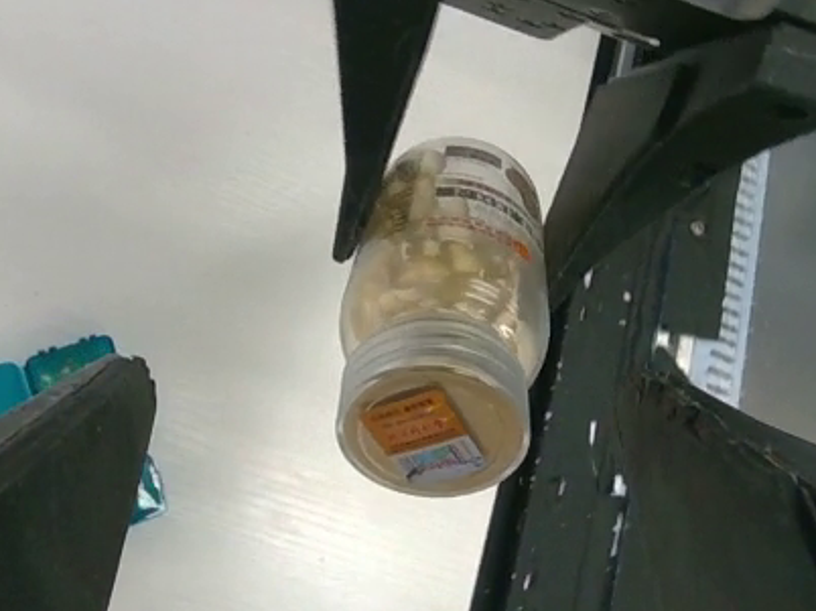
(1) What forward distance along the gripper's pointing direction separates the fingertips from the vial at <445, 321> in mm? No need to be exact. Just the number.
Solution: 16
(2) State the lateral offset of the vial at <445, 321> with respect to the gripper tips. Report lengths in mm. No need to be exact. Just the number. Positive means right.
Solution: +13
